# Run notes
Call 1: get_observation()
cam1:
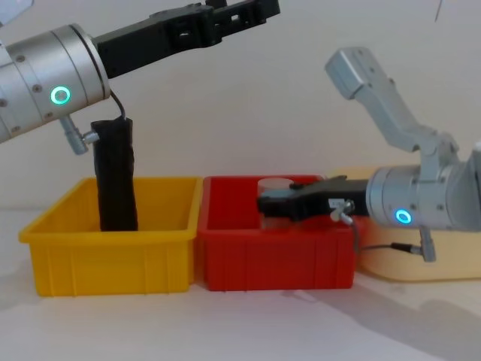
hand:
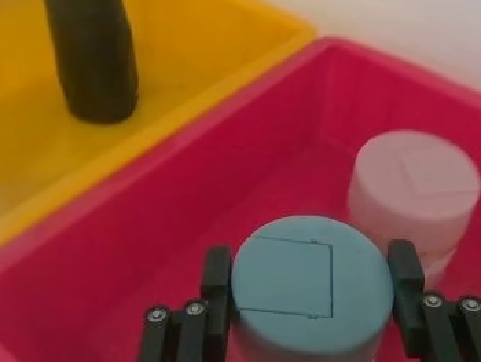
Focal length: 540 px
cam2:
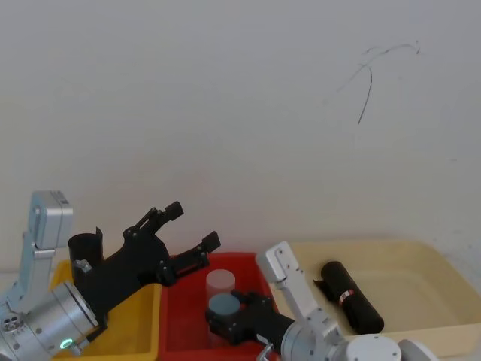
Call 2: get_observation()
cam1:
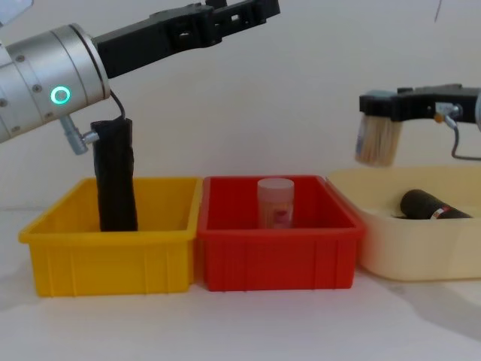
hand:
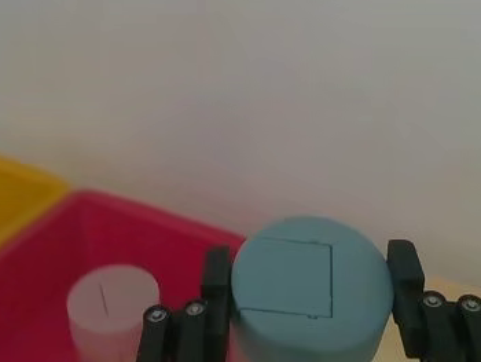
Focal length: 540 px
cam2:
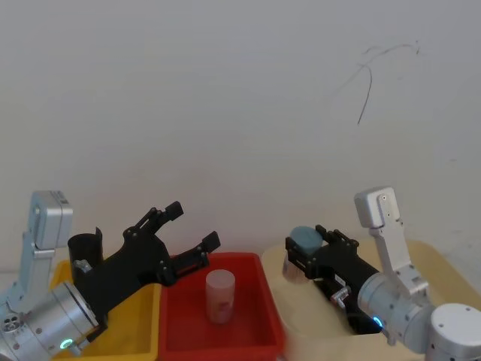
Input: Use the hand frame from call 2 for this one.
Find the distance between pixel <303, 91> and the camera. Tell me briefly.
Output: Around 38.5 centimetres.
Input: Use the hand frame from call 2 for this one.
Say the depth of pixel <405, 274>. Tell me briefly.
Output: Depth: 15.6 centimetres.
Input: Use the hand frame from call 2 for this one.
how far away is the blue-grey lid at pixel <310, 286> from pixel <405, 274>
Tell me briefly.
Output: Looks like 2.8 centimetres.
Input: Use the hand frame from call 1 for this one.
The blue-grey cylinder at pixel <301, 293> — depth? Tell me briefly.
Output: Somewhere near 15.9 centimetres.
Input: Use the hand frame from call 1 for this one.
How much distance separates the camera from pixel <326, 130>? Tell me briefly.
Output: Its depth is about 34.1 centimetres.
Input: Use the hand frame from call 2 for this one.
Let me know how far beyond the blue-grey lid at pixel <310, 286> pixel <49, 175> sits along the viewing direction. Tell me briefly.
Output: Roughly 27.3 centimetres farther from the camera.
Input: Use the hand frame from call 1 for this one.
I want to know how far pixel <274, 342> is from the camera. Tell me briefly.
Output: 15.2 centimetres, roughly.
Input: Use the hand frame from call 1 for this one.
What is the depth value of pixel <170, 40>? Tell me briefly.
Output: Its depth is about 39.3 centimetres.
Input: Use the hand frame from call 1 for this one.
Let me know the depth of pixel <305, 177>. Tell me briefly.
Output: Pixel <305, 177> sits about 32.4 centimetres away.
